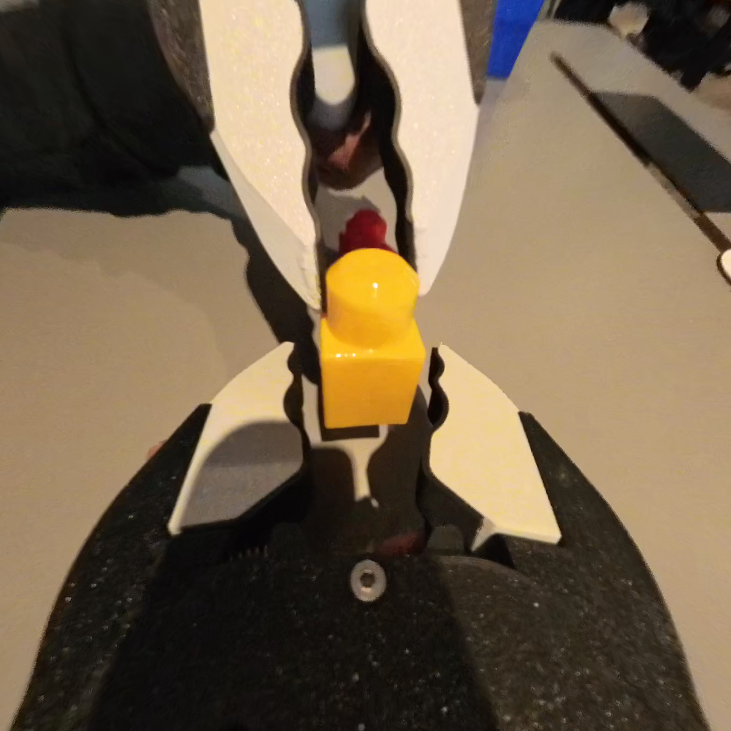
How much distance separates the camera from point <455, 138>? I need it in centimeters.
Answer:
8.8 centimeters
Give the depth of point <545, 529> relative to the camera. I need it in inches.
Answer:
2.4 inches
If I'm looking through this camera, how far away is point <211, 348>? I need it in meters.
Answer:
0.189 meters
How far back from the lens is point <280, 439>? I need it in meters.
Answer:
0.078 meters
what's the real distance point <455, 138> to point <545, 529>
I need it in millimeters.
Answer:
101 millimeters
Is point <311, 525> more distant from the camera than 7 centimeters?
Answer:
yes
